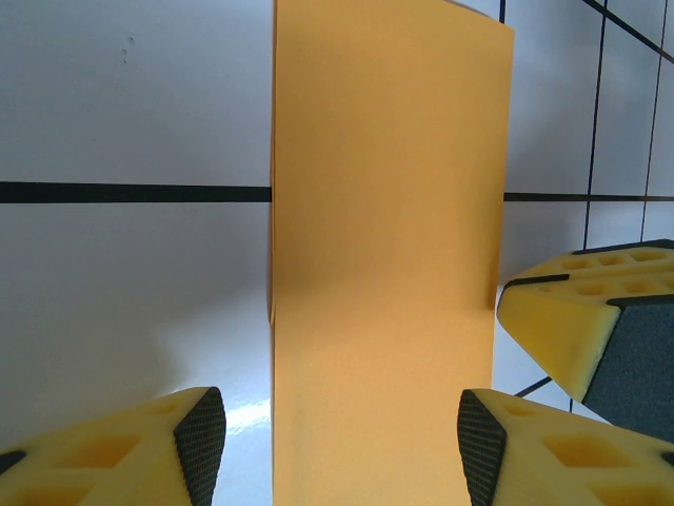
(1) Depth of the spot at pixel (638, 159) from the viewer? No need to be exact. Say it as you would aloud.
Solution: Twenty-eight centimetres.
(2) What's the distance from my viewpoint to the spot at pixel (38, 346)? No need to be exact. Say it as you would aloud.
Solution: Eight centimetres.
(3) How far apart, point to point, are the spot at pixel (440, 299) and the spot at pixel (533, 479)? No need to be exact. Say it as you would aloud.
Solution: Ten centimetres.
